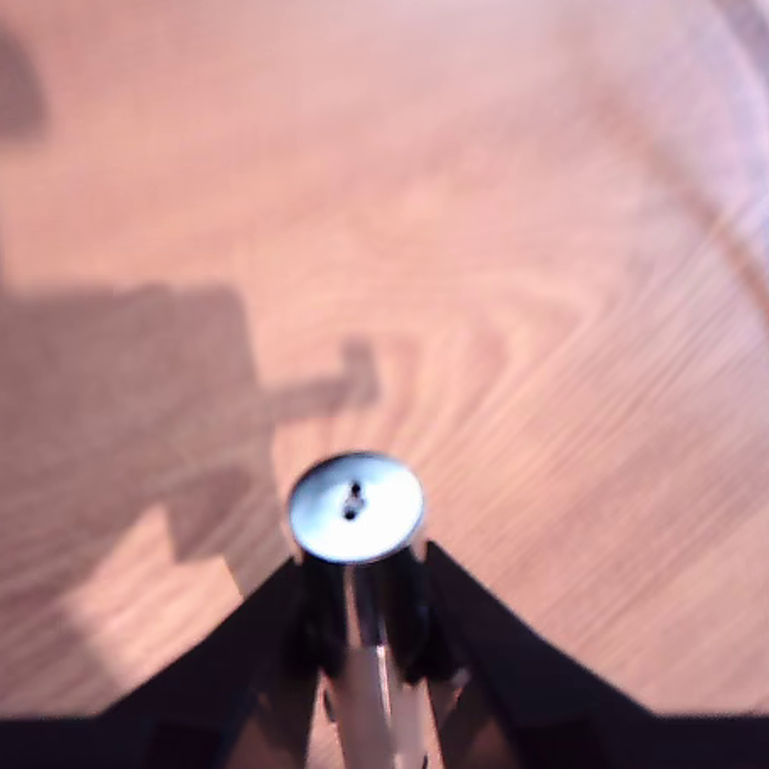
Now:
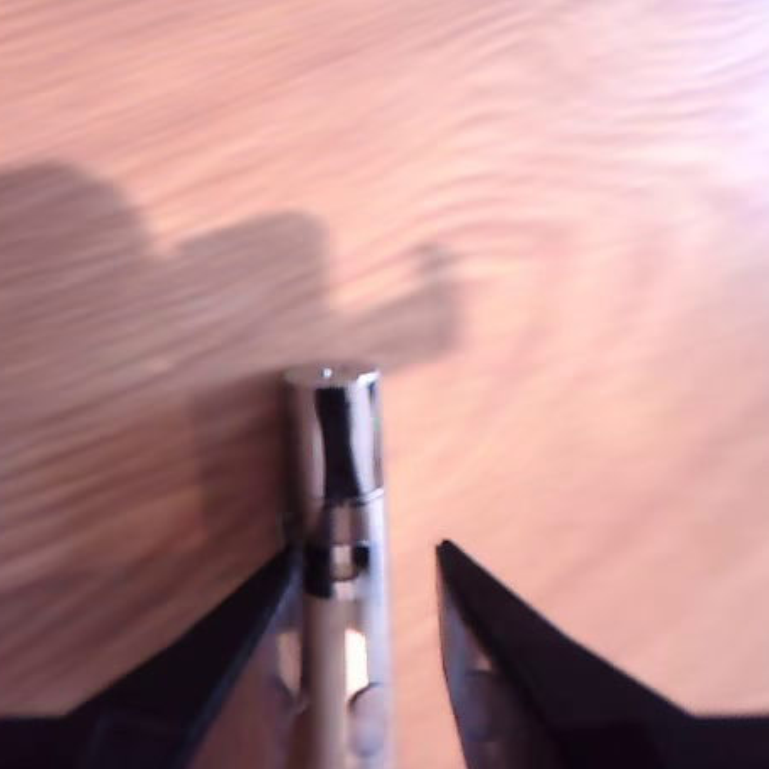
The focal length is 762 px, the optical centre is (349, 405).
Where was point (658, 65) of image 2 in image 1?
[466, 223]
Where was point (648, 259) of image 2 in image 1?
[487, 356]
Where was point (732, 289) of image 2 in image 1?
[572, 374]
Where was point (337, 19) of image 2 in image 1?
[218, 223]
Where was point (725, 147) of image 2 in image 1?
[539, 272]
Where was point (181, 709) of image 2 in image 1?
on the gripper
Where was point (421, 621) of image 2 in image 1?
hidden
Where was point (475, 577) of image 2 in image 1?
on the gripper
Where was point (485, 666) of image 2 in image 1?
on the gripper
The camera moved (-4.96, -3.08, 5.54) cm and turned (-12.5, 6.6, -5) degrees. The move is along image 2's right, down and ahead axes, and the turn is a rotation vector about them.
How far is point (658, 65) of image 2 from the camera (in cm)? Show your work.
Match in image 1: (466, 223)
Lens distortion: small
With the camera's turn undone = (466, 223) rotated by (12.5, -6.6, 5) degrees = (407, 46)
Parallax in x = 407 - 658 = -251 px
Pixels from centre = 407 - 349 = 58 px
Depth = (focal length * move right - pixels from centre * move ahead) / parallax = (762 * (-4.96) - 58 * 5.54) / (-251) = (-3779.52 - 321.32) / (-251) = -4100.84 / (-251) = 16.3 cm
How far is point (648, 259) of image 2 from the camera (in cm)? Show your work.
Match in image 1: (487, 356)
Lens distortion: small
With the camera's turn undone = (487, 356) rotated by (12.5, -6.6, 5) degrees = (412, 195)
Parallax in x = 412 - 648 = -236 px
Pixels from centre = 412 - 349 = 63 px
Depth = (focal length * move right - pixels from centre * move ahead) / parallax = (762 * (-4.96) - 63 * 5.54) / (-236) = (-3779.52 - 349.02) / (-236) = -4128.54 / (-236) = 17.5 cm
